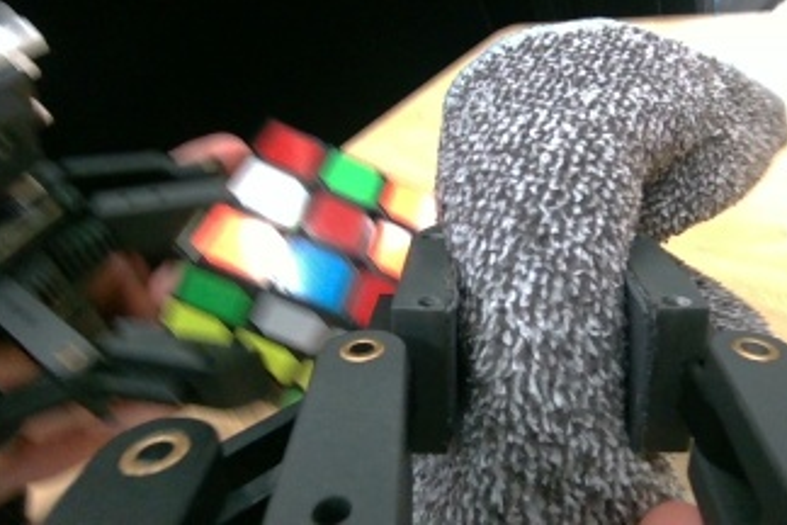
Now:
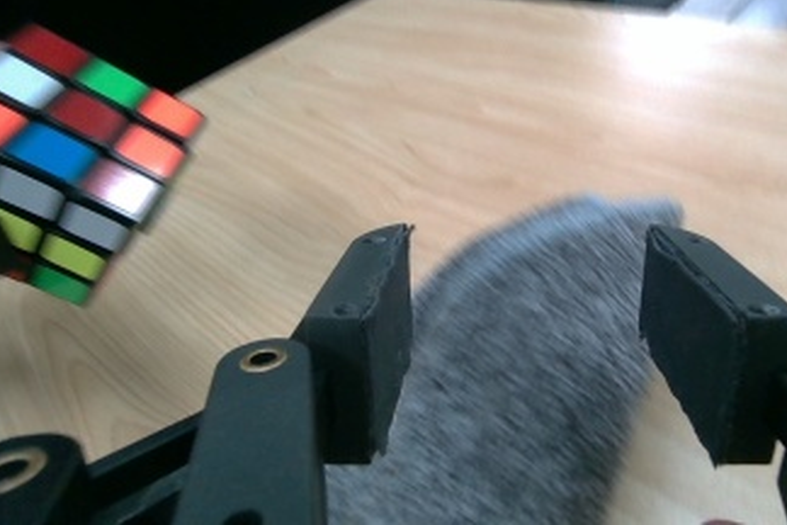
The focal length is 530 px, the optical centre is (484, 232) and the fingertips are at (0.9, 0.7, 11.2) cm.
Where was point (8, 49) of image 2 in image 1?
[255, 154]
